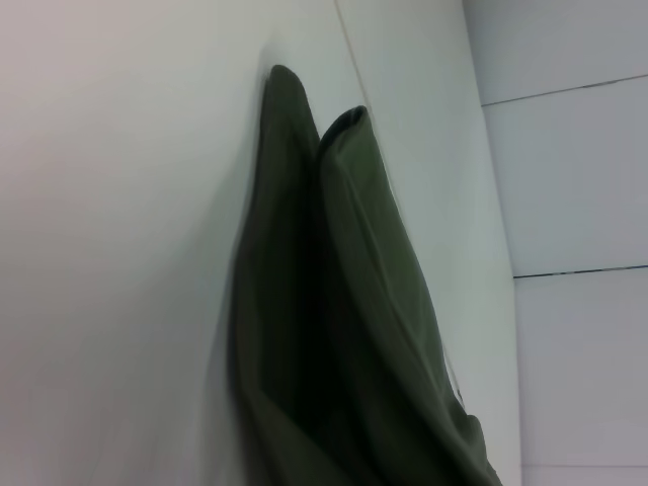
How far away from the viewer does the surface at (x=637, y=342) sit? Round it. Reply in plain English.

The surface at (x=637, y=342) has a depth from the camera of 103 centimetres.

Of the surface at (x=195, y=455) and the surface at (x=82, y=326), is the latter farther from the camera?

nope

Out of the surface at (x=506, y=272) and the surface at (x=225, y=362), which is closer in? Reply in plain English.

Of the surface at (x=506, y=272) and the surface at (x=225, y=362), the one in front from the camera's view is the surface at (x=225, y=362).

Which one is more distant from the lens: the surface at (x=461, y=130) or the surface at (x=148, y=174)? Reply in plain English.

Measured from the camera, the farther of the surface at (x=461, y=130) and the surface at (x=148, y=174) is the surface at (x=461, y=130).

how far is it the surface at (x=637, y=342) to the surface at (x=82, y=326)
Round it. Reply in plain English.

Taking depth into account, the surface at (x=637, y=342) and the surface at (x=82, y=326) are 108 centimetres apart.

